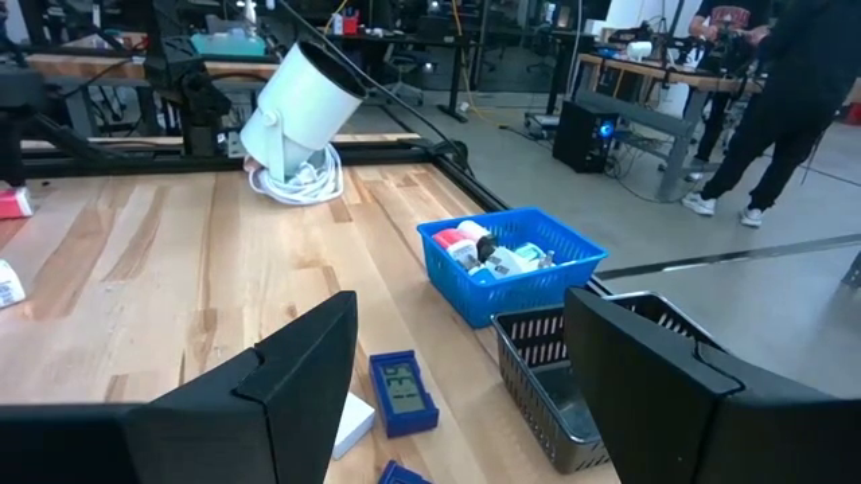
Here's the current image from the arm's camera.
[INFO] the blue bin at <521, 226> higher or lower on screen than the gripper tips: Higher
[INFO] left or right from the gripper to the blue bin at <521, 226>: Right
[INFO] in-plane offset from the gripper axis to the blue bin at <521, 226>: Right: 9.1 centimetres, down: 9.9 centimetres
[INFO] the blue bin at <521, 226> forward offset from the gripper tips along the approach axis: 36.6 centimetres
